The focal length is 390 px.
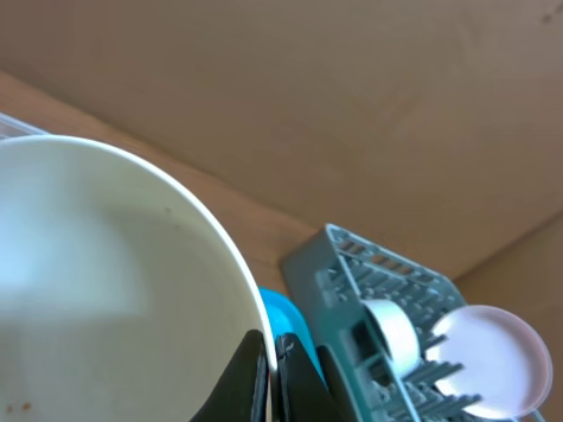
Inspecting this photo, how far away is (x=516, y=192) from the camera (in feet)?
3.045

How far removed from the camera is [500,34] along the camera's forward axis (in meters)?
0.614

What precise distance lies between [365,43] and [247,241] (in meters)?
0.350

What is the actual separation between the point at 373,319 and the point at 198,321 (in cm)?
41.6

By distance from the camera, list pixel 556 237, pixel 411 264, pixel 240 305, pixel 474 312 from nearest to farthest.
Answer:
pixel 240 305 → pixel 474 312 → pixel 411 264 → pixel 556 237

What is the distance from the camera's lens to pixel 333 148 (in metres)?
0.700

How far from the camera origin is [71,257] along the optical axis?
13.0cm

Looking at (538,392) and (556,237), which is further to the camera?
(556,237)

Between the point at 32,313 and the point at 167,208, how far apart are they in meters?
0.065

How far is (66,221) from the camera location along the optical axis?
124mm

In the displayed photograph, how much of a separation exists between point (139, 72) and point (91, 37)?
0.230 ft

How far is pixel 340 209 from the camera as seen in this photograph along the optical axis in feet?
2.699

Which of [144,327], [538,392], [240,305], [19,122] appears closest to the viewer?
[240,305]

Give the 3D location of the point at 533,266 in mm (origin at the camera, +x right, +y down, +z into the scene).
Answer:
(692, 151, 1066)

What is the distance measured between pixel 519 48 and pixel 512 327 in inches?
18.72

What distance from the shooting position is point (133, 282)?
131 millimetres

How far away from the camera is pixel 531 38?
63.3 centimetres

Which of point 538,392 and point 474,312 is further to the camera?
point 474,312

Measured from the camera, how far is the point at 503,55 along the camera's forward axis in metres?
0.643

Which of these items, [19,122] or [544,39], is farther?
[544,39]

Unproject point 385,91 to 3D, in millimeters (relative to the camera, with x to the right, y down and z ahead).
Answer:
(172, -197, 641)

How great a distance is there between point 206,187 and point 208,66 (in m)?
0.193

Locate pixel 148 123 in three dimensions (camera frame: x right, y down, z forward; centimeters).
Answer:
(-20.3, -13.3, 58.1)
